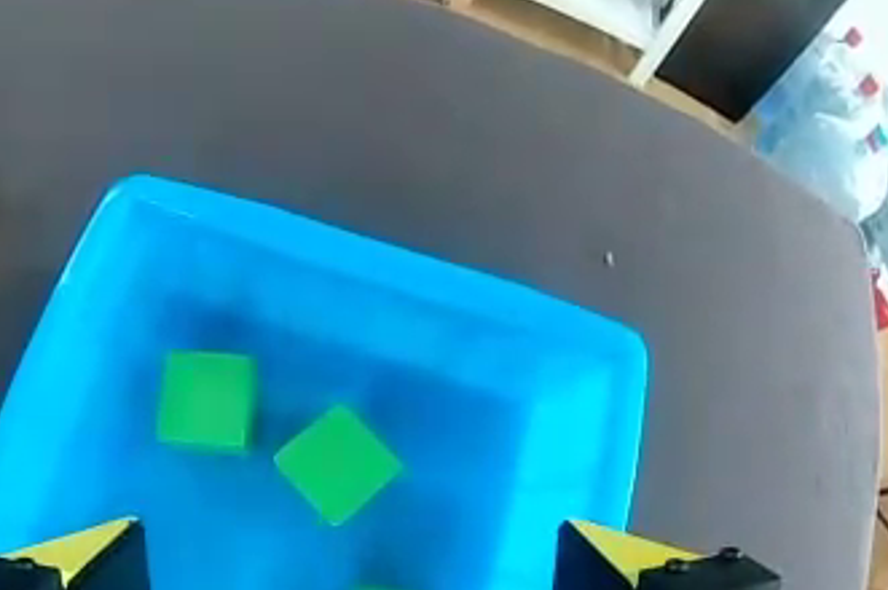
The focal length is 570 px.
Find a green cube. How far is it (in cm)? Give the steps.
Location: (339, 462)
Edges: (307, 429), (369, 499)
Size in the image = √((369 - 307)² + (499 - 429)²) = 94 px
Physical size ≈ 2.8 cm
Depth = focal length · physical size / size in the image = 570 · 2.8 / 94 = 17.0 cm
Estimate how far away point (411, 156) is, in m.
0.253
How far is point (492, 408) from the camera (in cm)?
21.0
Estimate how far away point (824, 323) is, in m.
0.258
